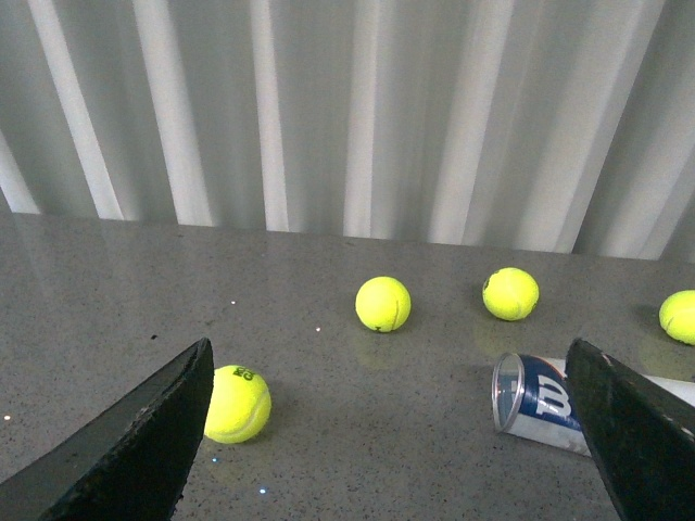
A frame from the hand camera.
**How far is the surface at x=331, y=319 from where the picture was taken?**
approx. 21.6 in

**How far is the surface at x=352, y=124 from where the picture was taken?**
approx. 25.2 in

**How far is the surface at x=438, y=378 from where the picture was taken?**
approx. 18.6 in

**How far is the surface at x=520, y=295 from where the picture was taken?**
approx. 21.0 in

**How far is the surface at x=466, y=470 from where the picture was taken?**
approx. 14.9 in

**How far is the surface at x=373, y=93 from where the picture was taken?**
approx. 23.8 in

